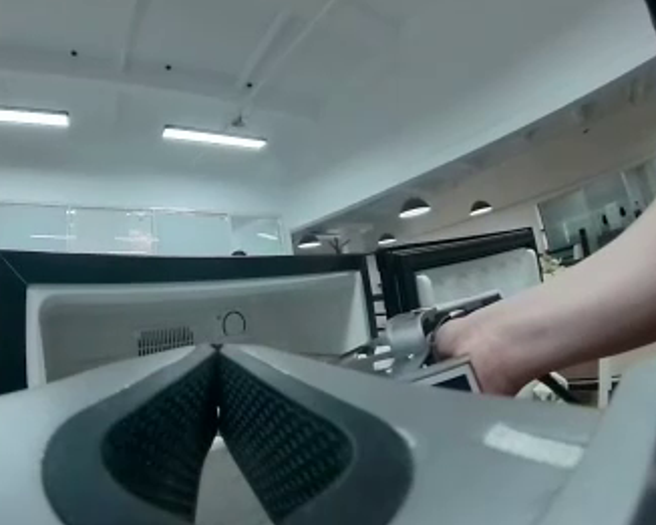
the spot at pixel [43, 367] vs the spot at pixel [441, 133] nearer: spot at pixel [43, 367]
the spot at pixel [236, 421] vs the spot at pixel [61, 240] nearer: spot at pixel [236, 421]
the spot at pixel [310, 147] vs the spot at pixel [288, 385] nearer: spot at pixel [288, 385]
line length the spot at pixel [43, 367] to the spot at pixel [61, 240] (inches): 166.6
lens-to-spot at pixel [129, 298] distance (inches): 7.5
